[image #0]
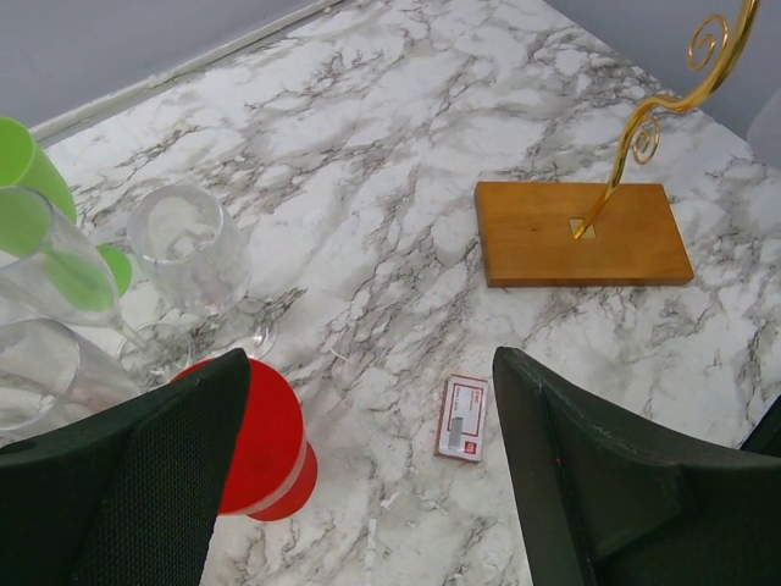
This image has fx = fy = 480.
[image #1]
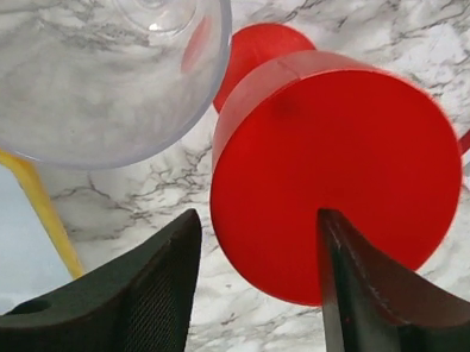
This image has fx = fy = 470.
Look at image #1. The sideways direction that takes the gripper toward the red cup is right.
